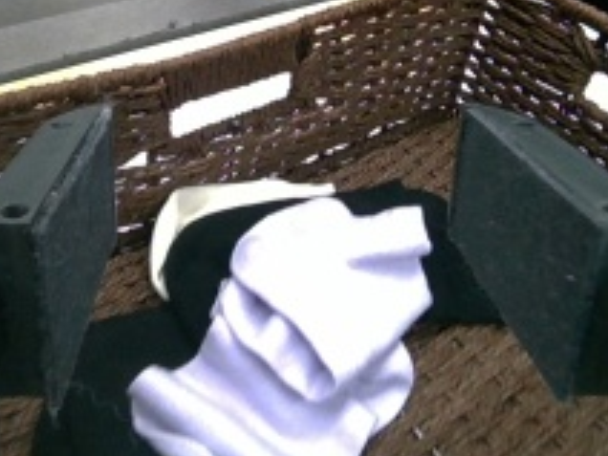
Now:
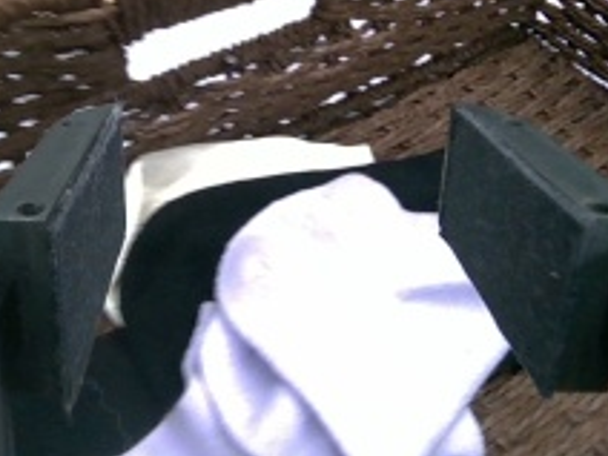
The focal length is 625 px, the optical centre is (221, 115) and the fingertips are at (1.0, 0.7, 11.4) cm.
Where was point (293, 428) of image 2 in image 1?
[283, 339]
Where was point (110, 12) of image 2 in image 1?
[162, 87]
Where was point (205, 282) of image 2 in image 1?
[222, 267]
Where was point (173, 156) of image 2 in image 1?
[198, 191]
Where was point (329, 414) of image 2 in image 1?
[305, 326]
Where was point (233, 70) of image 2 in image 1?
[237, 131]
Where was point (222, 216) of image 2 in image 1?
[232, 227]
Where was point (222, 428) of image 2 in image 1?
[237, 341]
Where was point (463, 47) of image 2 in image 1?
[404, 123]
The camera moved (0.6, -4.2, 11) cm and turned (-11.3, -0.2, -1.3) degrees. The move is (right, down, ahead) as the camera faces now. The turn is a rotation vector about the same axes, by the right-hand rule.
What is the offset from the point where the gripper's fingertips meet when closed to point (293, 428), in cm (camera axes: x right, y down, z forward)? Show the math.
Same point in image 1: (283, 339)
Lens distortion: small
Without the rotation = (283, 339) rotated by (11.3, 0.2, 1.3) degrees = (279, 209)
Parallax in y = 209 - 428 = -219 px
Pixels from centre = 209 - 115 = 94 px
Depth = (focal length × move down - pixels from centre × move ahead) / parallax = (625 × (-4.2) - 94 × 11) / (-219) = (-2625 - 1034) / (-219) = -3659 / (-219) = 16.7 cm
Right of the camera = (x - centre x) × depth / focal length = (293 - 221) × 16.7 / 625 = 1.9 cm
Down from the camera = (y - centre y) × depth / focal length = (428 - 115) × 16.7 / 625 = 8.4 cm
From the fingertips = (right, down, depth) - fingertips = (1.9, 8.4, 16.7) - (1.0, 0.7, 11.4) = (0.9, 7.7, 5.3) cm
Would closing now pinch that exact spot? no
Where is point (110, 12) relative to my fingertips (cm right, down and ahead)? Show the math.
Same point in image 1: (162, 87)
Lens distortion: small
Without the rotation = (162, 87) rotated by (11.3, 0.2, 1.3) degrees = (165, -41)
Parallax in x = 165 - 110 = 55 px
Pixels from centre = 165 - 221 = -56 px
Depth = (focal length × move right - pixels from centre × move ahead) / parallax = (625 × 0.6 - (-56) × 11) / 55 = (375 - (-616)) / 55 = 991 / 55 = 18.0 cm
Right of the camera = (x - centre x) × depth / focal length = (110 - 221) × 18.0 / 625 = -3.2 cm
Down from the camera = (y - centre y) × depth / focal length = (12 - 115) × 18.0 / 625 = -3.0 cm
From the fingertips = (right, down, depth) - fingertips = (-3.2, -3.0, 18.0) - (1.0, 0.7, 11.4) = (-4.2, -3.7, 6.6) cm
Would closing now pinch that exact spot? no
